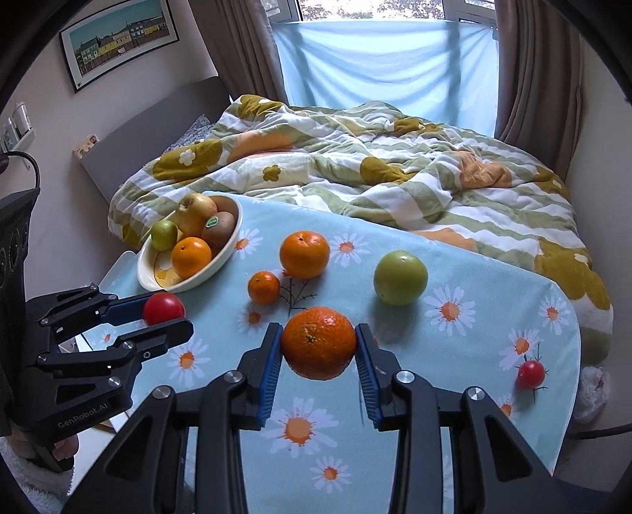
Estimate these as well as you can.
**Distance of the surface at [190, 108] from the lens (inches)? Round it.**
44 in.

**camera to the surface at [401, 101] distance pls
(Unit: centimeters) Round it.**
109 cm.

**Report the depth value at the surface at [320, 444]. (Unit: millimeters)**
175 mm.

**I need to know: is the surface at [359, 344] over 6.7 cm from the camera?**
Yes.

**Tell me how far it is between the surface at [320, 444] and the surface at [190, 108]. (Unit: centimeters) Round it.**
171 cm.

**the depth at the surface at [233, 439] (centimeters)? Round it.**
5 cm.

